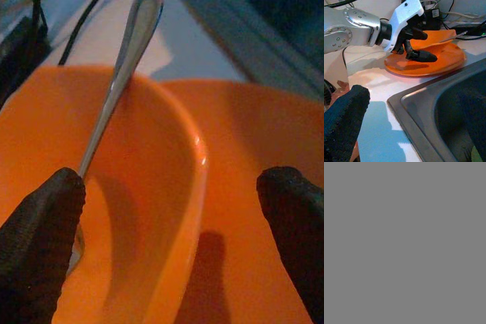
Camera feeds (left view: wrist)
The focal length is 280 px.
The distance between the lens and the metal spoon @ [121, 67] is 5 inches.
The distance from the camera to the surface at [319, 277] is 3 inches.
From the viewpoint, the surface at [180, 34] is farther than the surface at [37, 222] by approximately 6 inches.
From the viewpoint of this photo, the surface at [302, 270] is 3 inches away.
The camera is separated from the surface at [46, 207] by 3 inches.
Given the surface at [126, 70] and the surface at [4, 226], the farther one from the lens is the surface at [126, 70].
